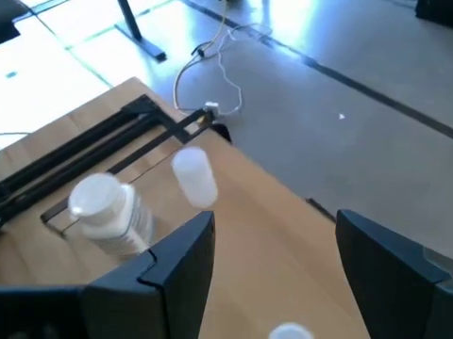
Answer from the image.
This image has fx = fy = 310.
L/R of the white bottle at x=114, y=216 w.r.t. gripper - Left
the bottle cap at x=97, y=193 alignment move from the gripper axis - Left: 13.0 cm and down: 4.4 cm
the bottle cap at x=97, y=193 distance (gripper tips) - 18.0 cm
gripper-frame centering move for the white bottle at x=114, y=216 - Left: 11.7 cm and down: 6.1 cm
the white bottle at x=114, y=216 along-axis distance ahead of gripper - 11.3 cm
